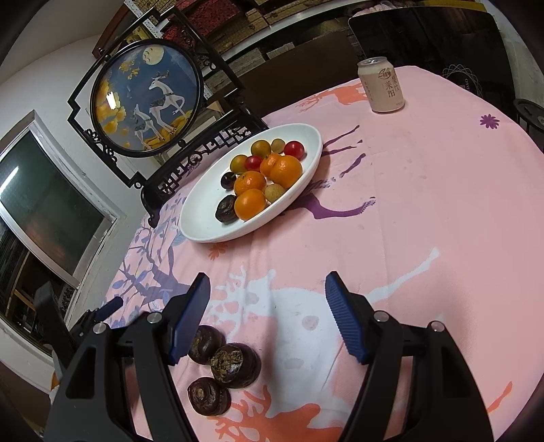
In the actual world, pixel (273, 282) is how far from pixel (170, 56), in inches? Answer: Best guess: 20.0 in.
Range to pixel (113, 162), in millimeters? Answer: The depth is 434 mm.
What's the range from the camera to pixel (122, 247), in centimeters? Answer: It's 110.1 cm away.
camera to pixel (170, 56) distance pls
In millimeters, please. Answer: 323 mm, roughly.
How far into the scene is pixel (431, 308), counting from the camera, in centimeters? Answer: Depth: 10.0 cm.
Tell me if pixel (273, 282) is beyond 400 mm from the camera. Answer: No.
